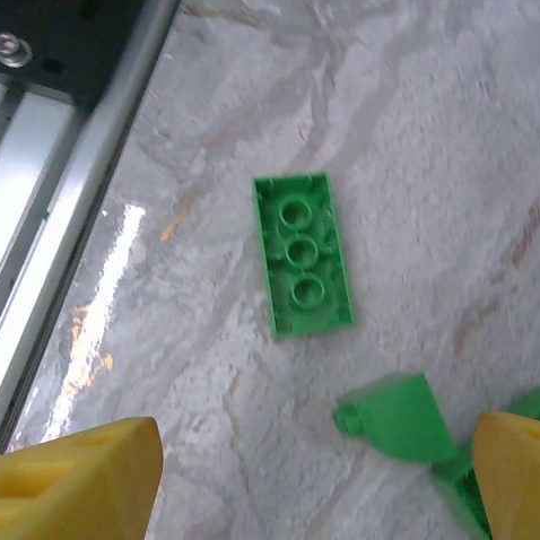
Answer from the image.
Does a push to the left in the image carry the upside-down green brick located at (304, 269) away from or toward the small curved green brick located at (397, 417)?
Options: away from | toward
Answer: away from
If objects in the photo were listed from top to bottom, which of the metal rail located at (18, 167) or the small curved green brick located at (397, 417) would come earlier?
Options: the small curved green brick | the metal rail
Answer: the metal rail
In standard pixel coordinates, does the metal rail located at (18, 167) have a larger x-coordinate than the upside-down green brick located at (304, 269)?
Options: yes | no
Answer: no
Would pulling the small curved green brick located at (397, 417) to the left bring it closer to the centre of the photo?
Options: no | yes
Answer: yes
